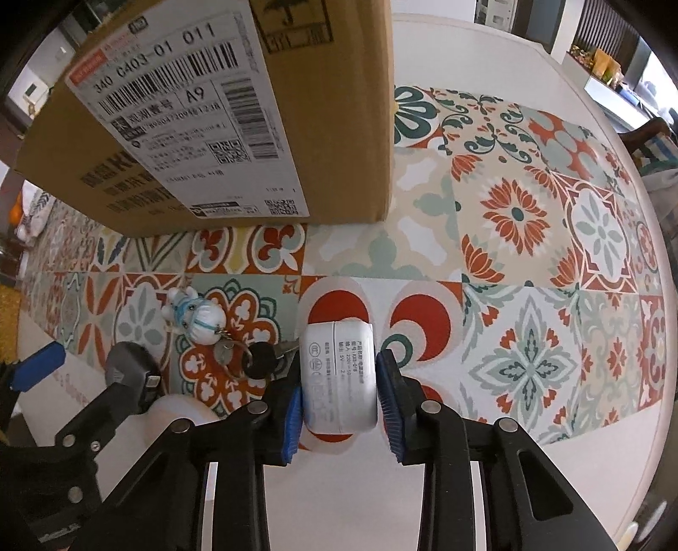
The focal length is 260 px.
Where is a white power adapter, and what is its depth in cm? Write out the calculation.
Pixel: (335, 351)
Opposite edges: (301, 380), (375, 375)
Apparent size = sqrt((375 - 301)^2 + (380 - 375)^2) = 74 px
Physical size ≈ 2.8 cm
Distance = focal length * physical size / apparent size = 260 * 2.8 / 74 = 9.8 cm
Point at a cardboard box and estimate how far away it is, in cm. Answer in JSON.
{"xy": [340, 84], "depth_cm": 5.8}
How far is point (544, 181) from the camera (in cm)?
14.2
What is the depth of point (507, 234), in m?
0.14
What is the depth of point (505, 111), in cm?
16.1
